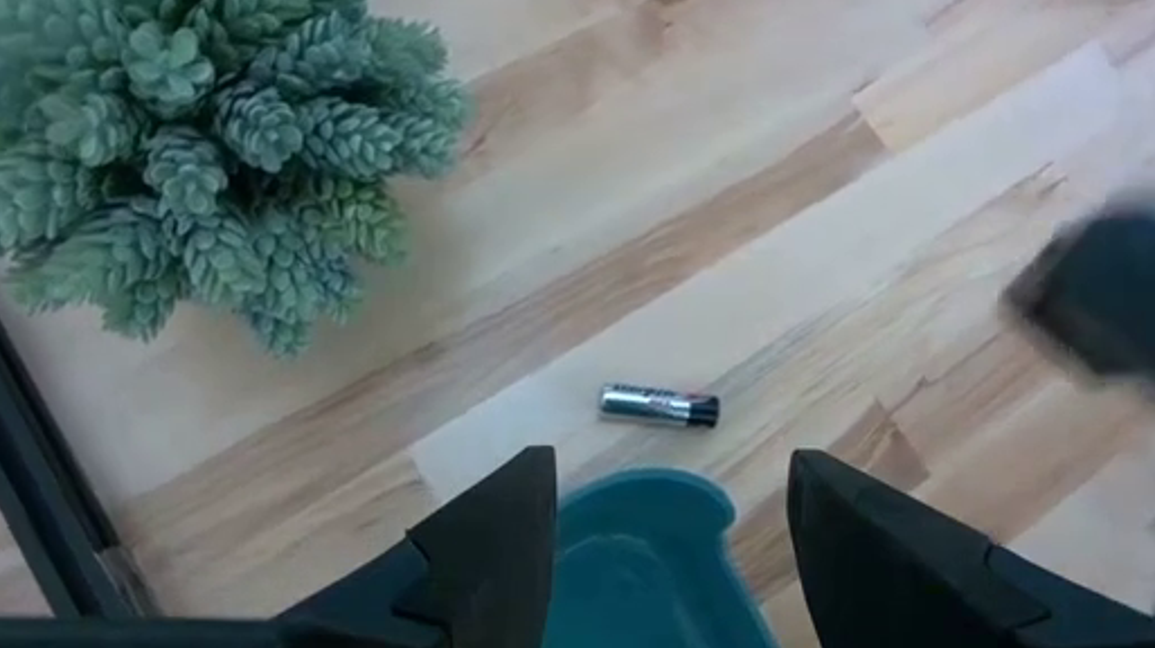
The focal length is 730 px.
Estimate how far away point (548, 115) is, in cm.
34.0
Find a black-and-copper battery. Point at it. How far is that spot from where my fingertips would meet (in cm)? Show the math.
Where the fingertips would meet: at (675, 490), depth ≈ 11.0 cm
Black-and-copper battery: at (642, 403), depth ≈ 30.7 cm
Ahead = object depth - fingertip depth = 30.7 - 11.0 = 19.7 cm
Right of the fingertips ≈ 0.4 cm
Down from the fingertips ≈ -0.2 cm
Distance = sqrt(ahead^2 + right^2 + down^2) = sqrt(19.7^2 + 0.4^2 + (-0.2)^2) = 19.7 cm
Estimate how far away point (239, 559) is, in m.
0.28
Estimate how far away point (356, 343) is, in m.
0.30
